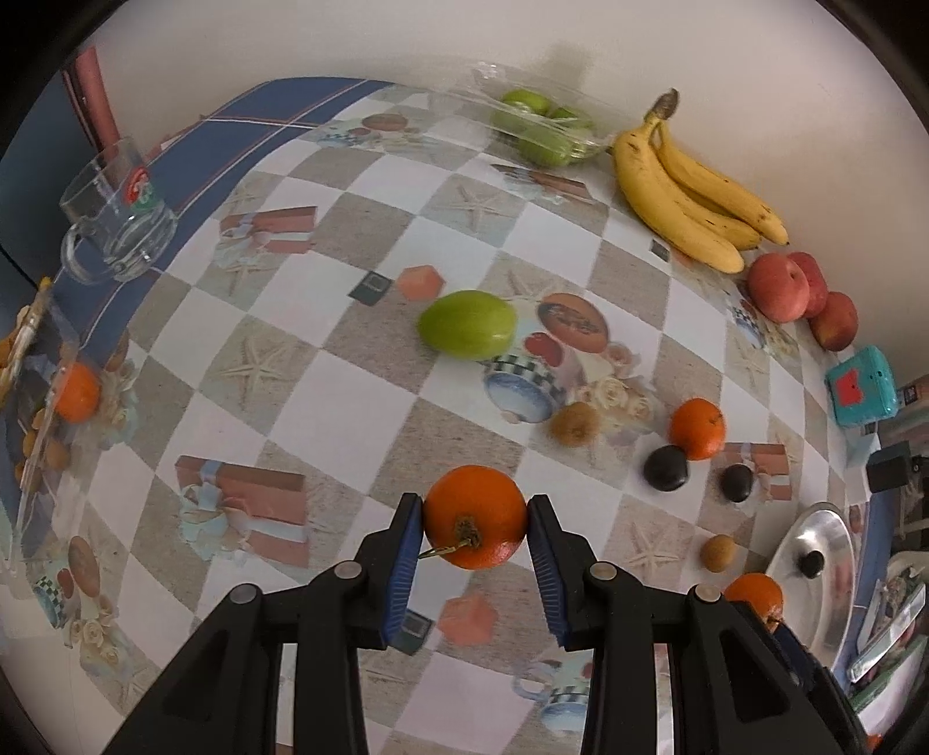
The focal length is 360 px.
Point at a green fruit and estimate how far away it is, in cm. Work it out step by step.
Pixel: (465, 323)
Opposite edges: (426, 310), (511, 338)
Apparent span = √((511 - 426)² + (338 - 310)²) = 89 px
Physical span ≈ 4.8 cm
Distance = focal length · physical span / apparent span = 360 · 4.8 / 89 = 19.4 cm
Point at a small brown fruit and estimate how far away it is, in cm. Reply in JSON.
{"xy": [717, 554], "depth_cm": 17.4}
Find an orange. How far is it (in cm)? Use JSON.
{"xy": [475, 504], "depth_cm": 11.1}
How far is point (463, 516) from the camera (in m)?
0.110
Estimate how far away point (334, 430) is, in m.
0.186
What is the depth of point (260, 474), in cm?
17.2
